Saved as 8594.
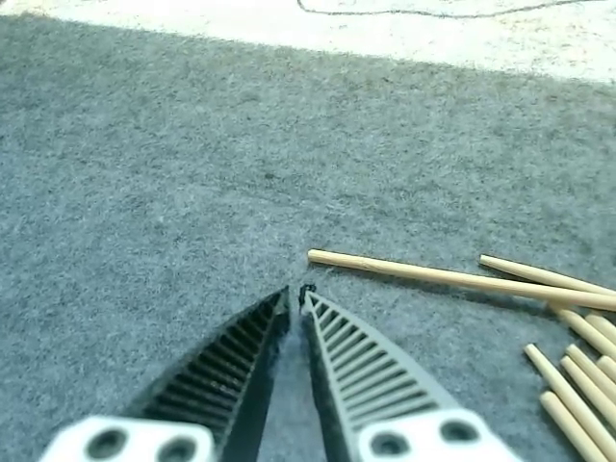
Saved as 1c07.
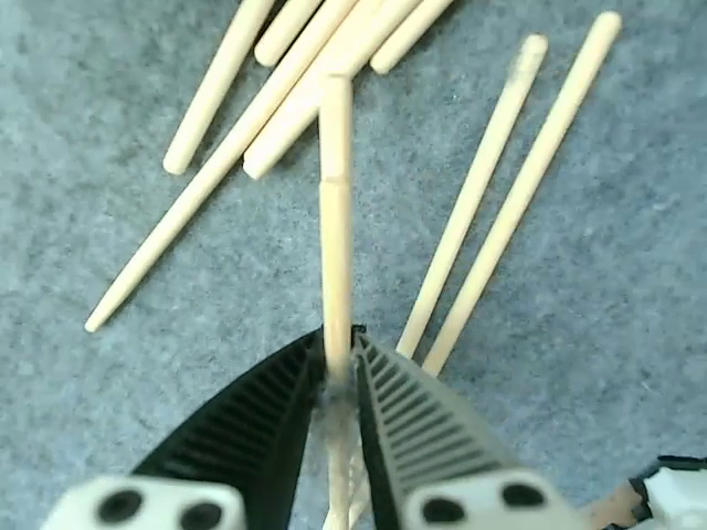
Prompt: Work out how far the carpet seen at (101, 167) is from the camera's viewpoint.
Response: Depth: 0.131 m.

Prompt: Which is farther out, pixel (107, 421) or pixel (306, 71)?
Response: Farther: pixel (107, 421)

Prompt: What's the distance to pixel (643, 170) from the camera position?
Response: 0.132 m.

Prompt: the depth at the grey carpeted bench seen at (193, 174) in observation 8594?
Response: The depth is 0.243 m.

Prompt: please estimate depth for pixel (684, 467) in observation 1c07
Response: Its depth is about 0.185 m.

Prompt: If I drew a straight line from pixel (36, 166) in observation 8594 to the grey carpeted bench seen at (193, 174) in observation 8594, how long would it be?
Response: Around 0.107 m.

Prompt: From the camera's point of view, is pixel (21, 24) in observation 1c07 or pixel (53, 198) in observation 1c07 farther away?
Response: Pixel (53, 198) in observation 1c07 lies farther out.

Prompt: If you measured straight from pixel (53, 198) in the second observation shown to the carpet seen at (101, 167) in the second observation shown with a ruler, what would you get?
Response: It comes to 0.017 m.

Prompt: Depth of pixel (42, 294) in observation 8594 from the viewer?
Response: Its depth is about 0.219 m.

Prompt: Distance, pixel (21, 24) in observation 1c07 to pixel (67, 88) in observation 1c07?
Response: approx 0.016 m

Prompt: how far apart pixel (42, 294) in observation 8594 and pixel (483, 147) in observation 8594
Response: Around 0.233 m.

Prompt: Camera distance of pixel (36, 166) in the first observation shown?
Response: Pixel (36, 166) in the first observation shown sits about 0.268 m away.

